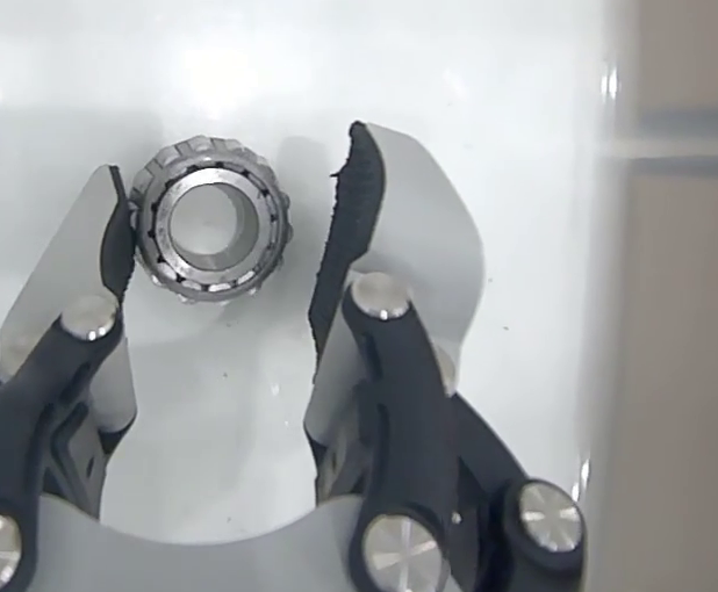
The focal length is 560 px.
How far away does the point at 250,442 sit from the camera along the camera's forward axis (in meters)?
0.150

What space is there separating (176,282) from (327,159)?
0.157 feet

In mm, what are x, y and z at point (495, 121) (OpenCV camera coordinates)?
(35, -44, 148)

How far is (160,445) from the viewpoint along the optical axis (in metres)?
0.142

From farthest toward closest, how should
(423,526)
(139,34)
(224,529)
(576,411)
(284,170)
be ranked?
(576,411) > (224,529) > (284,170) > (139,34) > (423,526)

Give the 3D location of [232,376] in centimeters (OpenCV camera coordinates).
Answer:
(-3.2, 2.1, 14.3)

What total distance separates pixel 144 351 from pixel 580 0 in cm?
14.3

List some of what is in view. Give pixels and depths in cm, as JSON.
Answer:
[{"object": "toothed bearing", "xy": [213, 221], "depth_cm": 12.3}]

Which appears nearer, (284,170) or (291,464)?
(284,170)

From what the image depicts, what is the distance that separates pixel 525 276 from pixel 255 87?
3.44 inches

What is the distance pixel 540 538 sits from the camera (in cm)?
7.7

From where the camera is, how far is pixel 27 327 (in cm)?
8.0

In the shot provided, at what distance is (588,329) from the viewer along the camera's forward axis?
0.171 metres

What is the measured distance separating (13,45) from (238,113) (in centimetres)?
5.4

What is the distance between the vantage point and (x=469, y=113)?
0.475 feet

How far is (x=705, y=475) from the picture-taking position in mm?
151

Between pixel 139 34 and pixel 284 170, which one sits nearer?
pixel 139 34

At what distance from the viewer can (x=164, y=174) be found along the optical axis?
0.110 m
